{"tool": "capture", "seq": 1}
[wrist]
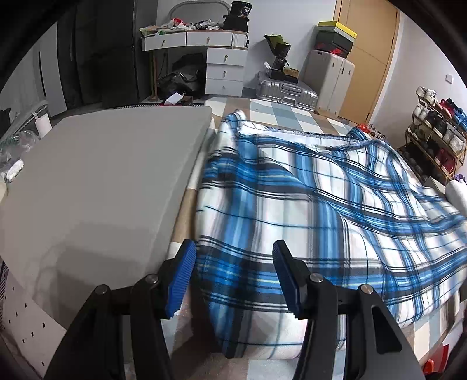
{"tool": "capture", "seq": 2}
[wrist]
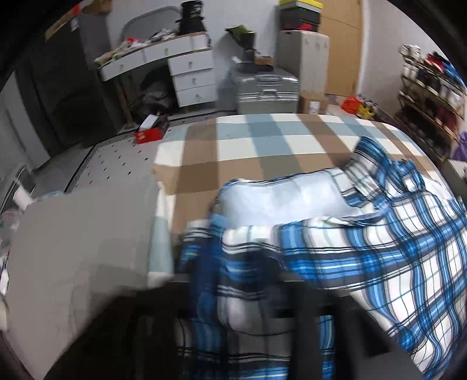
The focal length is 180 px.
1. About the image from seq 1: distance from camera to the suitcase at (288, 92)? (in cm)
approximately 114.6 centimetres
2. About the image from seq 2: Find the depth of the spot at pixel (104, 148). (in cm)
approximately 125.2 centimetres
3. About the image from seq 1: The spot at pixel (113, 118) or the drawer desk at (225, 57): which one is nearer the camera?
the spot at pixel (113, 118)
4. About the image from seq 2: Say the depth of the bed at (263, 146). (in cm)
approximately 30.2 centimetres
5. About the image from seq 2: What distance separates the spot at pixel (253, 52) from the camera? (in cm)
approximately 121.0 centimetres
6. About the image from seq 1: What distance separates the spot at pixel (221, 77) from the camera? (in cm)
approximately 127.8 centimetres
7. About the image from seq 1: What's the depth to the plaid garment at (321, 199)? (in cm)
approximately 16.1 centimetres
